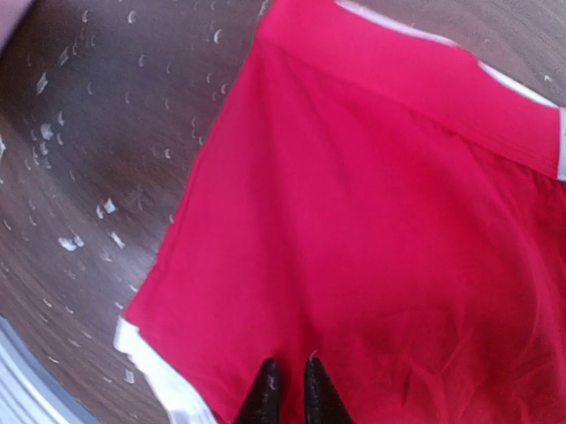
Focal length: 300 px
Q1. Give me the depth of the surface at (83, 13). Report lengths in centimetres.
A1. 13.1 cm

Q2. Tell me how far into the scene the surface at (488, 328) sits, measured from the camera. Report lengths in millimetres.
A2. 94 mm

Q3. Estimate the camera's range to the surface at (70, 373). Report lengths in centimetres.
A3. 12.6 cm

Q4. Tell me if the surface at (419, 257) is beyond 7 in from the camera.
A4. no

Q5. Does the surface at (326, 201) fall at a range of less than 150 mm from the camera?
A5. yes

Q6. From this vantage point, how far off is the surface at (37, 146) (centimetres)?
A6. 13.1 cm

